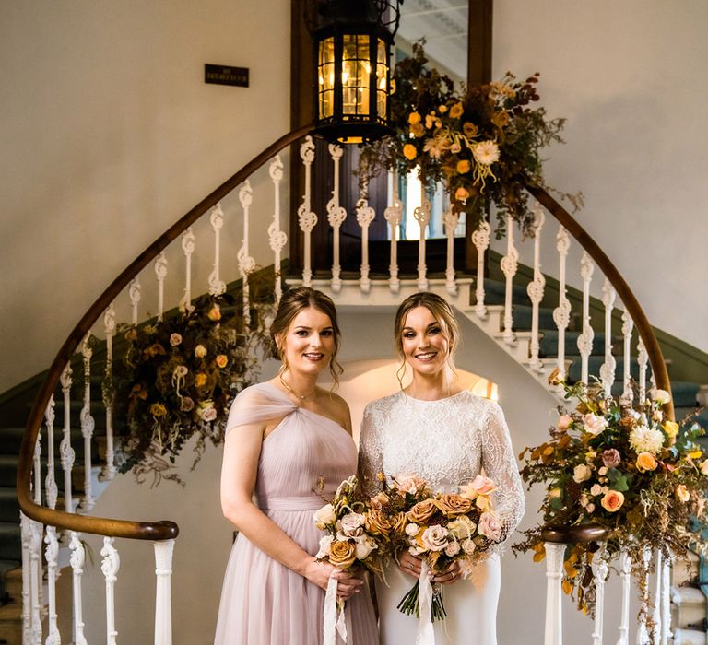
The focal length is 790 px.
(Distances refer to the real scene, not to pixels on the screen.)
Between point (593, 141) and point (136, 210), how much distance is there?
10.6ft

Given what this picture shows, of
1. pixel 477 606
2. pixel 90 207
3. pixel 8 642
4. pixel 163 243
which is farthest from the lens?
pixel 90 207

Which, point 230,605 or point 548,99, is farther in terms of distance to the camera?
point 548,99

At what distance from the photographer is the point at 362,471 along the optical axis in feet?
8.98

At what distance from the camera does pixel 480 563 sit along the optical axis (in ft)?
7.86

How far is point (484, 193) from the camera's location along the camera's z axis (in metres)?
4.30

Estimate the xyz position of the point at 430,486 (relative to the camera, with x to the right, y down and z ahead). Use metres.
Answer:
(0.25, 0.54, 2.59)

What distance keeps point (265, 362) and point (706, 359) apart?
9.41 feet

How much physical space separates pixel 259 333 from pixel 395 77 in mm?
1586

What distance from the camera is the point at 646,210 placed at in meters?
5.40

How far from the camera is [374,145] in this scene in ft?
14.9

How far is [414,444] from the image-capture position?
2.64 meters

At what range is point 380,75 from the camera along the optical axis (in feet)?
10.8

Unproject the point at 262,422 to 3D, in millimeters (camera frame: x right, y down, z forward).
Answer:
(-298, 324, 2574)

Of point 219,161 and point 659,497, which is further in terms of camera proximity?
point 219,161

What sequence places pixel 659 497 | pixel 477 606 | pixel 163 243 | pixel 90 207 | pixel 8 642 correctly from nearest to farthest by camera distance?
1. pixel 477 606
2. pixel 659 497
3. pixel 8 642
4. pixel 163 243
5. pixel 90 207

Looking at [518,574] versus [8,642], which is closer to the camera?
[8,642]

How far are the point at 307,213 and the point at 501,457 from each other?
7.57 feet

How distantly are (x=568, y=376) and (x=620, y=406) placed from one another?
1.28m

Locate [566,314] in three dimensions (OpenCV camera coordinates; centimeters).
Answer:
(113, -4, 422)

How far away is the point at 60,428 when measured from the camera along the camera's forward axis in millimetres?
4676

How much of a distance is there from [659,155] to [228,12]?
3.22 meters

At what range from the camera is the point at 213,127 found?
5766 millimetres
